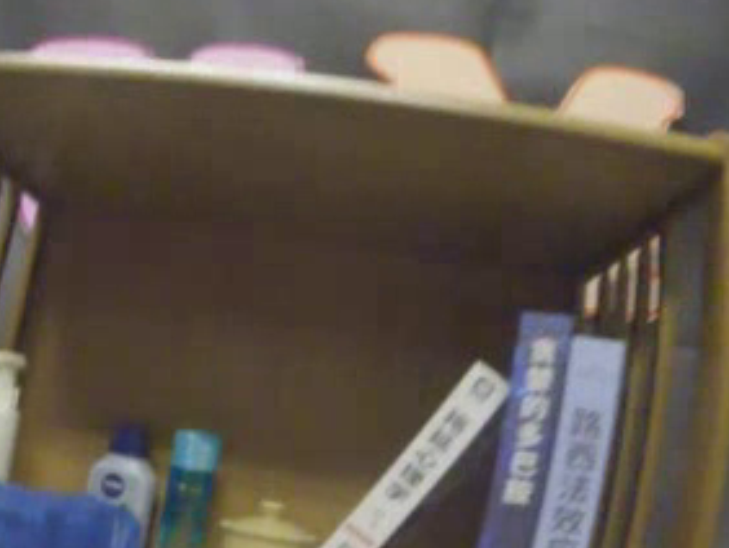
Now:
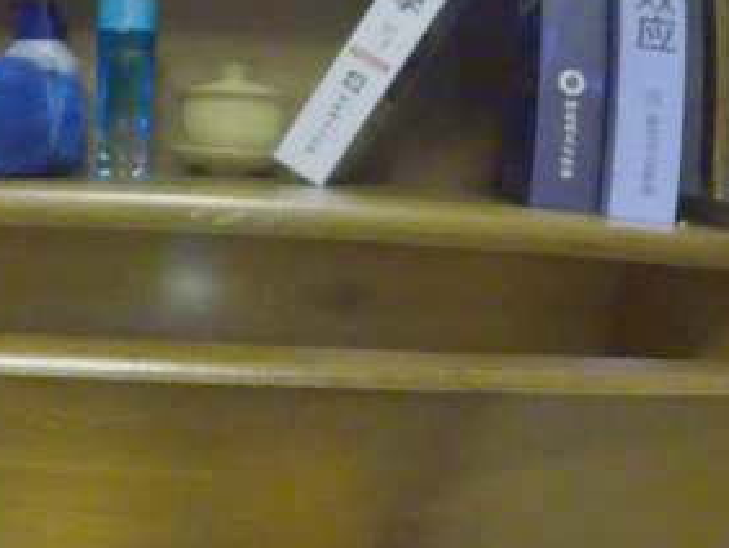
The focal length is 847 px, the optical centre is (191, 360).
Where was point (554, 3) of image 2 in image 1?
[495, 517]
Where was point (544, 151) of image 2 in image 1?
out of view
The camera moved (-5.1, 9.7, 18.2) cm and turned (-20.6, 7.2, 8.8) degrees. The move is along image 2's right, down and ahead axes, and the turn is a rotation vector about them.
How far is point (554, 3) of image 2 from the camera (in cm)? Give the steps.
Match in image 1: (495, 517)
Lens distortion: too large to triangulate
Depth by eye: about 35.7 cm
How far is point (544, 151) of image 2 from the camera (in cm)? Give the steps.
Match in image 1: out of view, so can't triangulate
Depth by eye: about 38.0 cm
